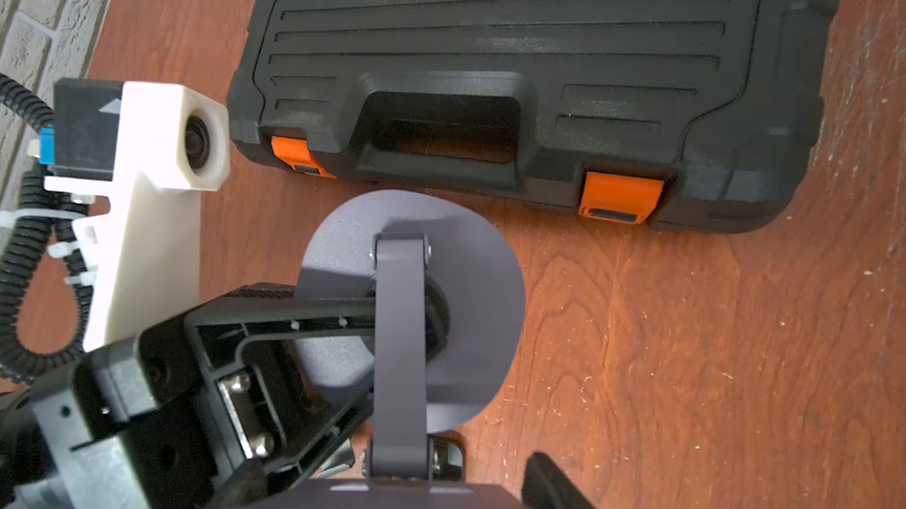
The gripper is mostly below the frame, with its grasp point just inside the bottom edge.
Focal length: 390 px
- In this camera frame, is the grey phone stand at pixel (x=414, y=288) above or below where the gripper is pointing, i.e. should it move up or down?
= up
